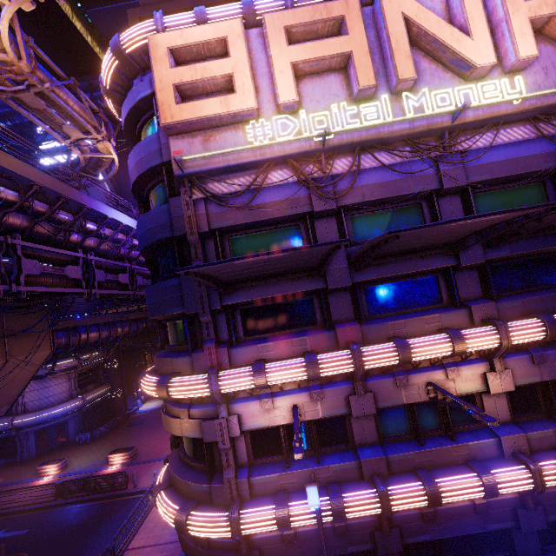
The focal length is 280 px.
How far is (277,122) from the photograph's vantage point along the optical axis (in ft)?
32.7

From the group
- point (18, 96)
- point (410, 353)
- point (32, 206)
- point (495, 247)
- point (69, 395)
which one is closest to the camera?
point (410, 353)

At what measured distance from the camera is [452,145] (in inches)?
403

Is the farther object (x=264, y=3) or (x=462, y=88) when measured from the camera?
(x=264, y=3)

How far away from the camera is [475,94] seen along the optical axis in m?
9.77

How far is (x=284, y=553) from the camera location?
991cm

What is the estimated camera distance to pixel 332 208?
420 inches

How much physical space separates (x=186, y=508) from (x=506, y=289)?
14.6m

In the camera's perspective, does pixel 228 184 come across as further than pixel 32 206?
No

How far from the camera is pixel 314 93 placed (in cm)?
1001

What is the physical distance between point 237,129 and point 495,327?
1135cm

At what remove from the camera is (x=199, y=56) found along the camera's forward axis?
1009 centimetres

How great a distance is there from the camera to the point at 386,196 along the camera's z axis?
1074 centimetres

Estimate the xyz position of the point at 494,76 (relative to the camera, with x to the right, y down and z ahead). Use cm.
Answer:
(768, -716, 985)

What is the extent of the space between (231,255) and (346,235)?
4.68m

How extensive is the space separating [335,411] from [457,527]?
575cm

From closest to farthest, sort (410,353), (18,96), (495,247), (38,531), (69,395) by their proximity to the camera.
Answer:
(410,353) → (495,247) → (18,96) → (38,531) → (69,395)

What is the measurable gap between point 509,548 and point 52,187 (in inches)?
944

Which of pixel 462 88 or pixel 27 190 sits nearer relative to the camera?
pixel 462 88

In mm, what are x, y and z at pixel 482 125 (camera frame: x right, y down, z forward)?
(7572, -5643, 10289)

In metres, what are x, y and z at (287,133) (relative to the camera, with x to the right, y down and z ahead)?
(0.32, -5.14, 9.88)

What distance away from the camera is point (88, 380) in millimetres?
34031

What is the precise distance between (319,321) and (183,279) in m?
5.49
